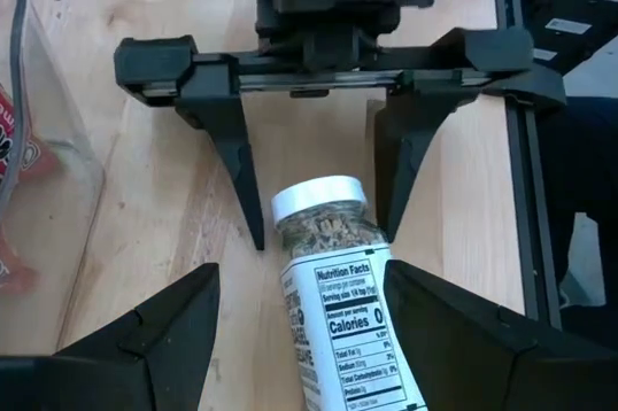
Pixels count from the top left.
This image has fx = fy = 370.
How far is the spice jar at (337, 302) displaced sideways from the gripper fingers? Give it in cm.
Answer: Right 1.8 cm
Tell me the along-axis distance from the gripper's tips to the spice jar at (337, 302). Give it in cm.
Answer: 2.7 cm
